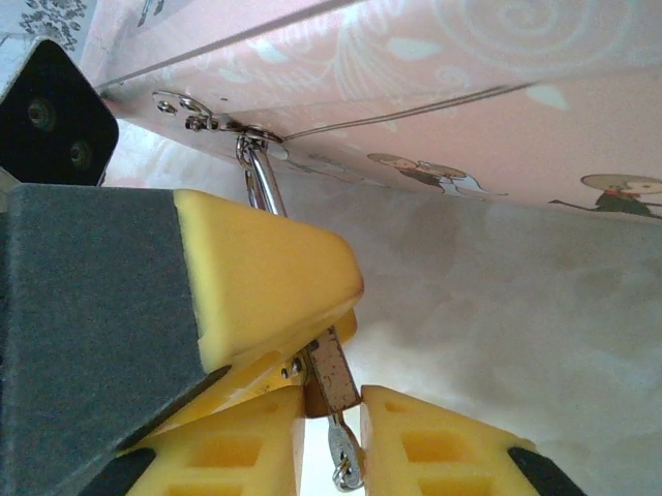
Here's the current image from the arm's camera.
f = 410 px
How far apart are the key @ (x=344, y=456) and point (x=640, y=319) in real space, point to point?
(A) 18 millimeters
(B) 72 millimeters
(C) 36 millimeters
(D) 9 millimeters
B
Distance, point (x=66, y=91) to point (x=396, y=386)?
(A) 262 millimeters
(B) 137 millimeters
B
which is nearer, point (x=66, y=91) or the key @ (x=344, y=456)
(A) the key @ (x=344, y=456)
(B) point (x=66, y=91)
A
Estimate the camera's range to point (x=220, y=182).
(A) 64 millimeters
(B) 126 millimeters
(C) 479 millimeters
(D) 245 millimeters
D
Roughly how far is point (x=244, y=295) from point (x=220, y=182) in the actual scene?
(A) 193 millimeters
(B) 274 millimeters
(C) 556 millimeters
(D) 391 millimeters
A
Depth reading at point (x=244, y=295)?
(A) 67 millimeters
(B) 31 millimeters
A
